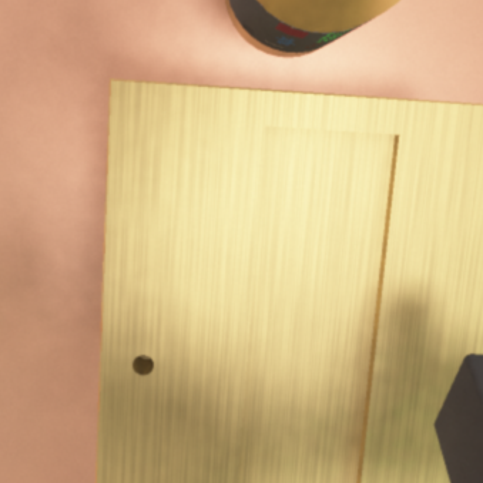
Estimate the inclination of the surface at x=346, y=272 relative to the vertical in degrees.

90

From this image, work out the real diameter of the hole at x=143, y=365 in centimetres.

0.5

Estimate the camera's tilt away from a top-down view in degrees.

13

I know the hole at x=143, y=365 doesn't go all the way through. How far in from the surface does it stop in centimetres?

1.0

